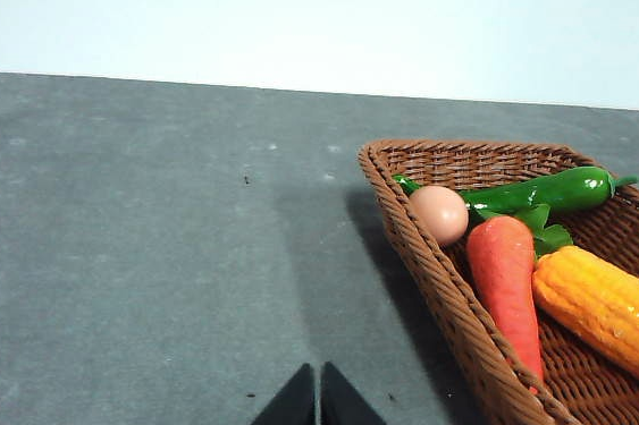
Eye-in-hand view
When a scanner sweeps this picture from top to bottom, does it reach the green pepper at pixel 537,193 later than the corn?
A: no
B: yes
A
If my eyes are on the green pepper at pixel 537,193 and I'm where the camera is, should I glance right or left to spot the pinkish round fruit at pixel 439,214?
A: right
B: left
B
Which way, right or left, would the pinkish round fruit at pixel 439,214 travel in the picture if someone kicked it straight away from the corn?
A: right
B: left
B
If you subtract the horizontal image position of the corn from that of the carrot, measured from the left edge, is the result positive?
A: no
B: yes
A
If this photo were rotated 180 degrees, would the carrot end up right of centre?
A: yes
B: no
B
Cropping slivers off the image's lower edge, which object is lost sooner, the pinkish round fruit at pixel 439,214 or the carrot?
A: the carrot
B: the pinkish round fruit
A
